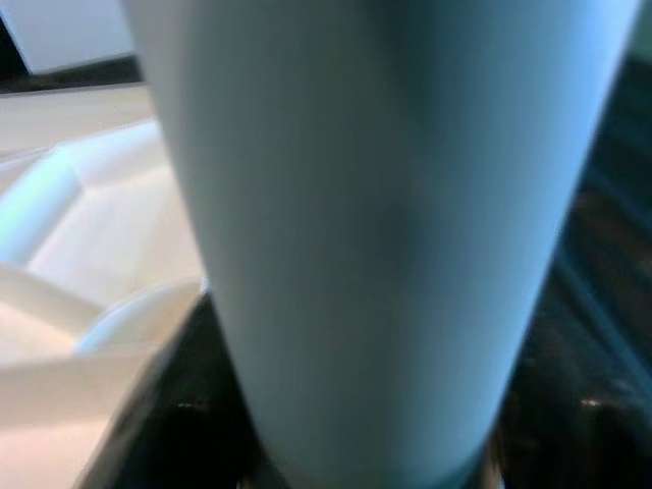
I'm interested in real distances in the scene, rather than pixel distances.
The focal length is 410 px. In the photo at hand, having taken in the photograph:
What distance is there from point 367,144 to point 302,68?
1.0 cm

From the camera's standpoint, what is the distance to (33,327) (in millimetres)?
143

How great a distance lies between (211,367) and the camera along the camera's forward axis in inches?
2.45

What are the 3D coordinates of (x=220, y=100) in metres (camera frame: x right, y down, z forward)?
(-0.012, -0.016, 0.047)

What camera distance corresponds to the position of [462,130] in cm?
4.4

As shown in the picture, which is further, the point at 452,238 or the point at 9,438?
the point at 9,438

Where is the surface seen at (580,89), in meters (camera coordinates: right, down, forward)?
(0.028, -0.017, 0.046)

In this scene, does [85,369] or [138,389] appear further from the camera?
[85,369]

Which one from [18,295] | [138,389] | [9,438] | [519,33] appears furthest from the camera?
[18,295]

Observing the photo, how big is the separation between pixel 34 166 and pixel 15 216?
0.143ft

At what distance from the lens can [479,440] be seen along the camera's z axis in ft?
0.206

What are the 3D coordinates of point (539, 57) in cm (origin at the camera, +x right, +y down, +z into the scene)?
(2.2, -1.9, 4.1)

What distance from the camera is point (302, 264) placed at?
54mm

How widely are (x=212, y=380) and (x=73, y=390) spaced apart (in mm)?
82

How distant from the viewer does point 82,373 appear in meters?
0.121

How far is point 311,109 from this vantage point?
4.4 cm

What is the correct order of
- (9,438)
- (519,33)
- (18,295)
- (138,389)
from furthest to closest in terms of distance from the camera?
(18,295)
(9,438)
(138,389)
(519,33)

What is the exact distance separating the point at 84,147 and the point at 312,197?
24.8 centimetres

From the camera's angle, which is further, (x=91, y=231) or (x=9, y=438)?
(x=91, y=231)

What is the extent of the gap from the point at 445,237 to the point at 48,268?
18.7 cm

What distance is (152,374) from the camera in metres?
0.061

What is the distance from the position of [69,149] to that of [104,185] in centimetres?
3.4

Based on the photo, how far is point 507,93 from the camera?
0.043 m
